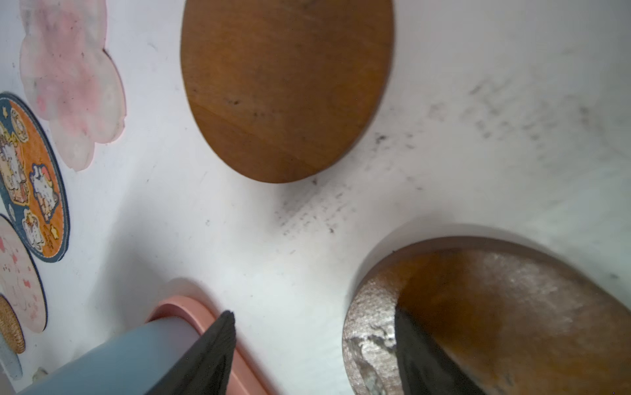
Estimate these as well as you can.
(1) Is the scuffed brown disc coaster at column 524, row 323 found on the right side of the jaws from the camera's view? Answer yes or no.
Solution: Yes
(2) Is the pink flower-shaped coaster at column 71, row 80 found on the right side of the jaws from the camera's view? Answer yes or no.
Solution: No
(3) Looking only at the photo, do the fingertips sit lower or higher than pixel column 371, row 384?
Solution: Higher
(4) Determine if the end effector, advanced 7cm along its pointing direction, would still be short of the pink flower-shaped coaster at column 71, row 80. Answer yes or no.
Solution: Yes
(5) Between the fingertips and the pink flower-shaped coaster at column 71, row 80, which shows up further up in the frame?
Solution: The pink flower-shaped coaster at column 71, row 80
